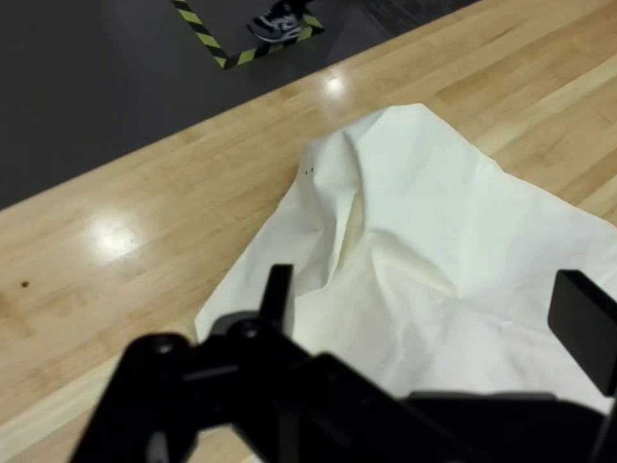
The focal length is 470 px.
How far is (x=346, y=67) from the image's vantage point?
23.01 inches

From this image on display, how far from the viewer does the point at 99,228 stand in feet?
1.561

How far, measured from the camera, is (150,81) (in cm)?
174.5

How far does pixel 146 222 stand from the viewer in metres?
0.481

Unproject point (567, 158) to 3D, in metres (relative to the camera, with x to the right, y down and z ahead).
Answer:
(0.320, -0.090, 0.563)

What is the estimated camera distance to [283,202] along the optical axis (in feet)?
1.625

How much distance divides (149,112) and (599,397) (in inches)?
64.44

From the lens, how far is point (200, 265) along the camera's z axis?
0.466 metres

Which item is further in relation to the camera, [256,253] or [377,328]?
[256,253]

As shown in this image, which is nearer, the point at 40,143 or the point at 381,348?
the point at 381,348

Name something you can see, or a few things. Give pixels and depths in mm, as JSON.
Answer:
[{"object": "cloth", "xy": [435, 218], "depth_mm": 442}]

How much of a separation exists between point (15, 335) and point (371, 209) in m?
0.329

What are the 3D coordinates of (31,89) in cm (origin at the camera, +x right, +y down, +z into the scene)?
(-94.7, -48.9, 168.6)

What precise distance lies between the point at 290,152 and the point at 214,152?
0.271ft

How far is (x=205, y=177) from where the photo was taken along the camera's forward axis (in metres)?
0.506

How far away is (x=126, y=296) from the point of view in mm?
448

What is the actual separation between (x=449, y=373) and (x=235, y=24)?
6.020 ft

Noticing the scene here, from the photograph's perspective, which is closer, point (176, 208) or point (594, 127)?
point (176, 208)
